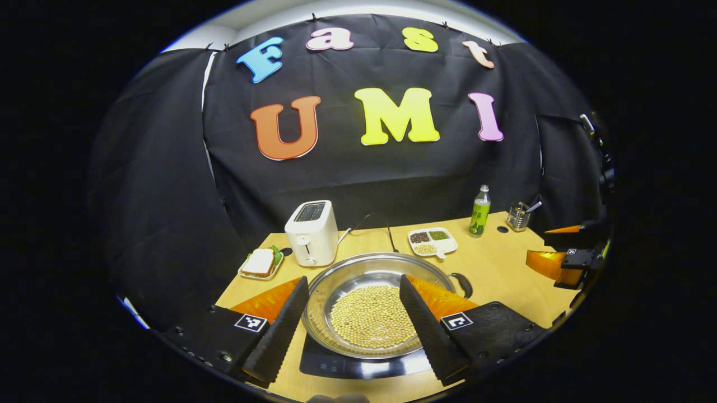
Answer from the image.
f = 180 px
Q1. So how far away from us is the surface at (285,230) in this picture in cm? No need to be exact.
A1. The surface at (285,230) is at a depth of 46 centimetres.

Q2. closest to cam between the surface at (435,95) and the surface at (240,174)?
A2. Looking at the surface at (435,95) and the surface at (240,174), the camera sits closer to the surface at (435,95).

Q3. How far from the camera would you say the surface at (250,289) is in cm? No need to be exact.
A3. The photo places the surface at (250,289) at a depth of 40 centimetres.

